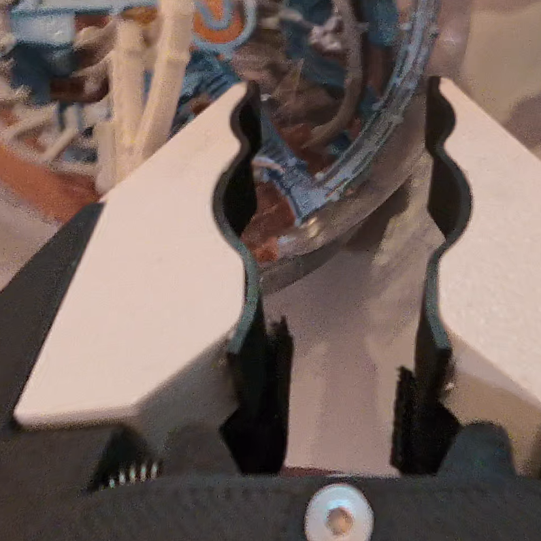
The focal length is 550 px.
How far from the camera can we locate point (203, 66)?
0.13m

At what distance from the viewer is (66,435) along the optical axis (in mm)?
69

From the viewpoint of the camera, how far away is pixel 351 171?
14.3 cm

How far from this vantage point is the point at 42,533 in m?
0.06

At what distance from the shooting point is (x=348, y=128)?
14.6cm

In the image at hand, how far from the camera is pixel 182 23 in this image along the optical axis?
11.7 centimetres

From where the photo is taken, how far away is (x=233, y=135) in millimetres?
108

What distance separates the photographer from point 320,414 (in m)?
0.25

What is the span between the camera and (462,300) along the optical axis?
0.07 m
